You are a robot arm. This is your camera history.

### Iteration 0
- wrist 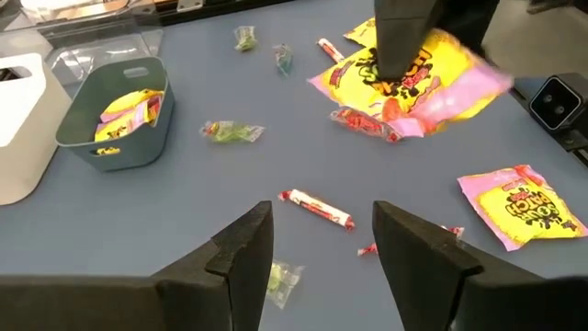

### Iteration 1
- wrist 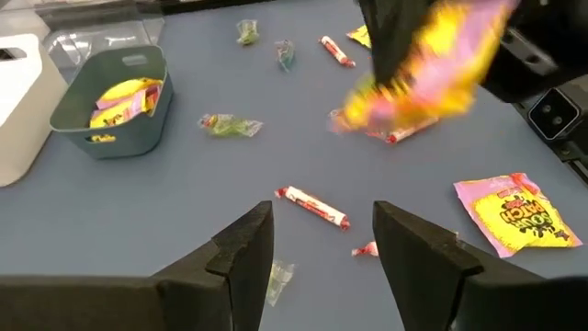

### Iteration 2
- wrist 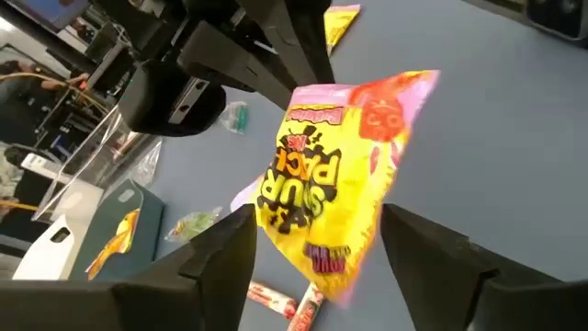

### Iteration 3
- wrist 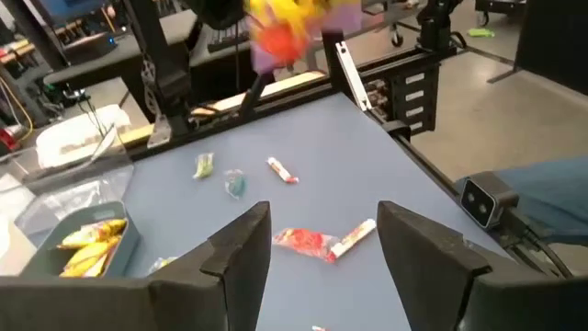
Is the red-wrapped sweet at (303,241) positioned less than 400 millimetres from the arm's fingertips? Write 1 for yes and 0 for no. 1
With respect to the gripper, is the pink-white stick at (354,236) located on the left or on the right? right
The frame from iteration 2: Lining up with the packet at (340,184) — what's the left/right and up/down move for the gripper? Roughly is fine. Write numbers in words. four millimetres right / eighteen millimetres up
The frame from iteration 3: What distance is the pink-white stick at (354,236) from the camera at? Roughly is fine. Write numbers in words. three hundred forty-two millimetres
